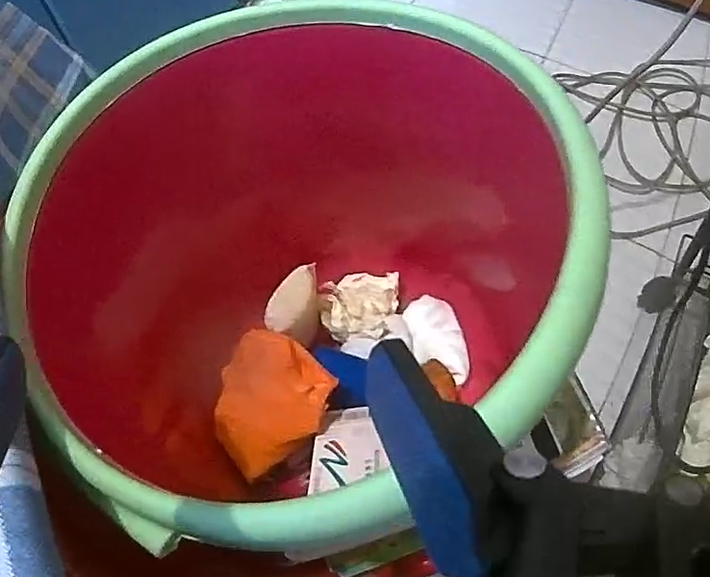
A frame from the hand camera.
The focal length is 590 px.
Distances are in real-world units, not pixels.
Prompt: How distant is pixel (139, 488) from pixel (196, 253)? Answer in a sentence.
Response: The segment joining pixel (196, 253) and pixel (139, 488) has a length of 8.0 in.

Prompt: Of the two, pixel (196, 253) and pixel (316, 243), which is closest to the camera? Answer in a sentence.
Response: When pixel (196, 253) and pixel (316, 243) are compared by distance to the camera, the closer is pixel (196, 253).

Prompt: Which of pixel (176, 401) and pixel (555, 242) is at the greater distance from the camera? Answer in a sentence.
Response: Comparing pixel (555, 242) and pixel (176, 401), the more distant object is pixel (176, 401).

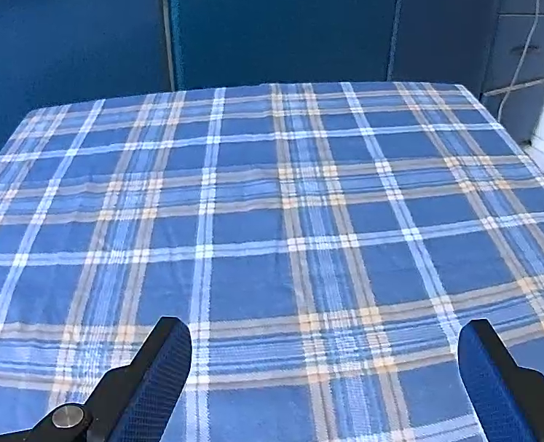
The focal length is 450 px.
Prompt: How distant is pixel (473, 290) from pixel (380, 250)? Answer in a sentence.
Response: The segment joining pixel (380, 250) and pixel (473, 290) has a length of 2.8 in.

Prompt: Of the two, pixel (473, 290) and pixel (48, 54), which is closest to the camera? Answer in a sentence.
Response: When pixel (473, 290) and pixel (48, 54) are compared by distance to the camera, the closer is pixel (473, 290).

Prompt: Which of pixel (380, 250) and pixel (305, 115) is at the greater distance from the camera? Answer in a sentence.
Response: Comparing pixel (305, 115) and pixel (380, 250), the more distant object is pixel (305, 115).

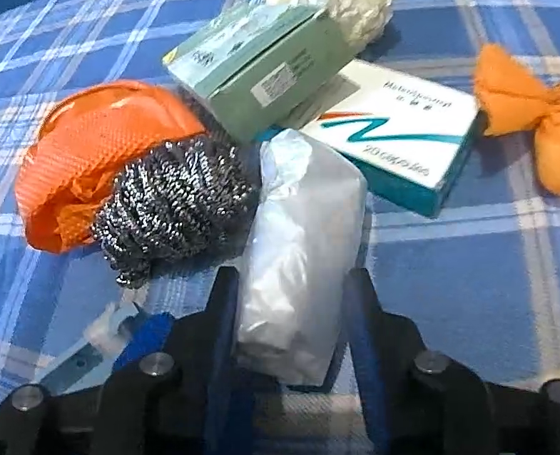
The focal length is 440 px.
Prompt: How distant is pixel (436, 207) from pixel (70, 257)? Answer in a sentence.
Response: The segment joining pixel (70, 257) and pixel (436, 207) has a length of 6.1 in.

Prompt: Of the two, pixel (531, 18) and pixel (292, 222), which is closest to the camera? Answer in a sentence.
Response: When pixel (531, 18) and pixel (292, 222) are compared by distance to the camera, the closer is pixel (292, 222).

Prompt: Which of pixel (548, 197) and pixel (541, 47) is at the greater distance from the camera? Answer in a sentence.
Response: Comparing pixel (541, 47) and pixel (548, 197), the more distant object is pixel (541, 47).

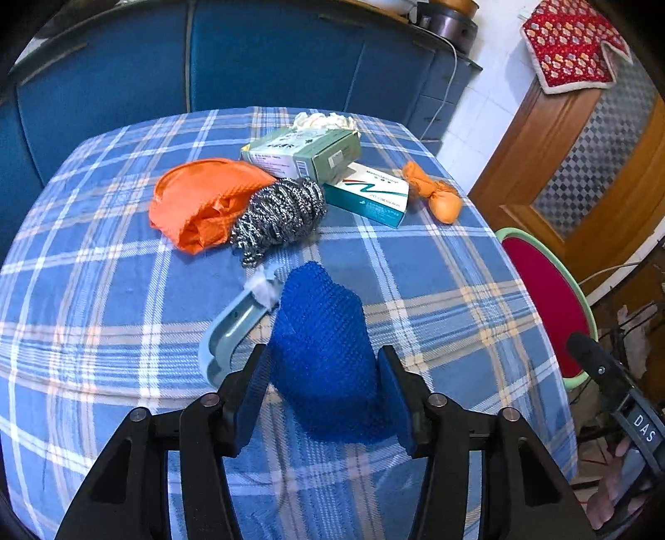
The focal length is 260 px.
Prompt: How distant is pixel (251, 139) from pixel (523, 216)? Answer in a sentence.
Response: The segment joining pixel (523, 216) and pixel (251, 139) has a length of 50.0 in.

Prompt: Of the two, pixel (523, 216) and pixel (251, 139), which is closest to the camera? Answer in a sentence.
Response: When pixel (523, 216) and pixel (251, 139) are compared by distance to the camera, the closer is pixel (251, 139).

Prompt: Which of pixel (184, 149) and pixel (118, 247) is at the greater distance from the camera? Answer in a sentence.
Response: Comparing pixel (118, 247) and pixel (184, 149), the more distant object is pixel (184, 149).

